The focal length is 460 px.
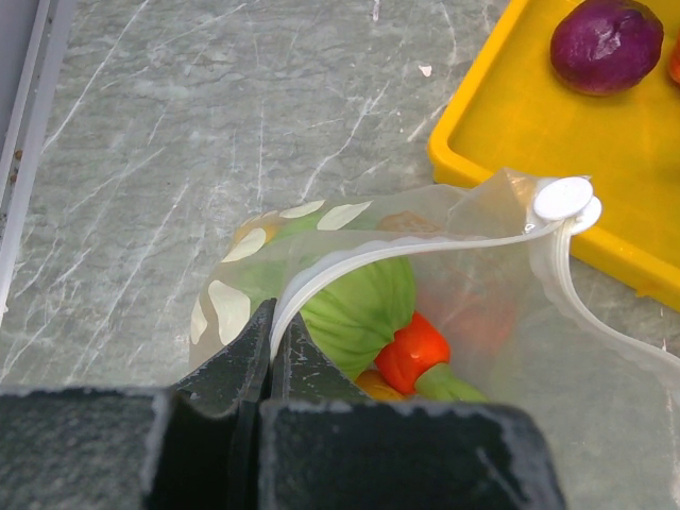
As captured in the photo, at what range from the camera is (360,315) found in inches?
7.97

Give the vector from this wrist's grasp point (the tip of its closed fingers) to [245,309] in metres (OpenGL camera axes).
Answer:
(-0.018, -0.003, -0.027)

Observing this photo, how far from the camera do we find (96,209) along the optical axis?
1.175 feet

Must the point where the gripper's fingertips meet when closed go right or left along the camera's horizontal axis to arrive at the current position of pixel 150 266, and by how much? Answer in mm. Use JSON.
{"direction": "left", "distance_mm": 131}

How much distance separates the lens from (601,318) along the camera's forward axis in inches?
14.10

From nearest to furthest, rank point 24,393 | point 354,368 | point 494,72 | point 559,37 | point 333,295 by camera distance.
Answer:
point 24,393, point 333,295, point 354,368, point 559,37, point 494,72

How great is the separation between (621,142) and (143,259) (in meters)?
0.397

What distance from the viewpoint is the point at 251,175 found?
37.1 cm

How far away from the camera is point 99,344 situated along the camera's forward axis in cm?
33.3

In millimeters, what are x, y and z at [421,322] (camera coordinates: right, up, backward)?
(46, -39, -267)

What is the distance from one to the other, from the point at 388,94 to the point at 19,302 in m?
0.345

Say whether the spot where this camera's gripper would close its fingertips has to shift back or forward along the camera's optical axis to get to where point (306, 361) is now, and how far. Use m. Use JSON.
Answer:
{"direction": "back", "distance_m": 0.055}

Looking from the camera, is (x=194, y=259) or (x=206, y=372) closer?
(x=206, y=372)

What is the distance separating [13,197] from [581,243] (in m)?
0.445

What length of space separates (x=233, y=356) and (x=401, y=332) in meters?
0.180

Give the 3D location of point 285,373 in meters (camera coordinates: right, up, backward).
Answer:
(-0.011, -0.023, -0.087)

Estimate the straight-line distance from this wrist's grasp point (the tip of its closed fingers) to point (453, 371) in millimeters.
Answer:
155

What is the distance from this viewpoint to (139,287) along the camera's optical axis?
0.345m

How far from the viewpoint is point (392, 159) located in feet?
1.249

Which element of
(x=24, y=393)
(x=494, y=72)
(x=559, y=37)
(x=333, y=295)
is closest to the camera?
(x=24, y=393)

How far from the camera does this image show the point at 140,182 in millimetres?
365

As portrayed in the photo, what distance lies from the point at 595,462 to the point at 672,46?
34.4 centimetres

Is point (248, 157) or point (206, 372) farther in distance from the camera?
point (248, 157)

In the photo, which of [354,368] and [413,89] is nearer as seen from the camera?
[354,368]

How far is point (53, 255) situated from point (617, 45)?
45.8 cm

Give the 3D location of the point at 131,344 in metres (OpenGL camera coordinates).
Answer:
(-0.159, -0.068, -0.335)

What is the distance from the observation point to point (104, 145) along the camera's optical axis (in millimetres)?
372
